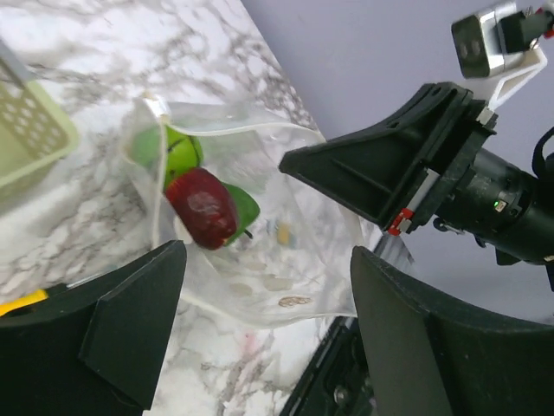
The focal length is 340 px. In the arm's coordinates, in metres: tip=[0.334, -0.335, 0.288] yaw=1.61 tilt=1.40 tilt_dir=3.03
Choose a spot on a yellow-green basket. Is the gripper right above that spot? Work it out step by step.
Yellow-green basket: at (39, 134)
Spot straight below the gripper: (93, 325)
Offset right in the picture ≈ -0.095 m
Offset up in the picture ≈ 0.150 m
Picture right, in the arm's axes = (cos(yaw), sin(yaw)) = (cos(1.61), sin(1.61)) = (-0.039, 0.999)
Picture up, in the arm's axes = (-sin(yaw), cos(yaw)) = (-0.999, -0.039)
Move = offset right × picture right + offset up × picture up = -0.095 × (-0.039, 0.999) + 0.150 × (-0.999, -0.039) = (-0.146, -0.101) m
Target = tip + move = (0.334, -0.335) + (-0.146, -0.101) = (0.188, -0.436) m
Length of the move = √((-0.146)² + (-0.101)²) = 0.178 m
Lined up (within 0.02 m)? 0.178 ≥ 0.02, so no
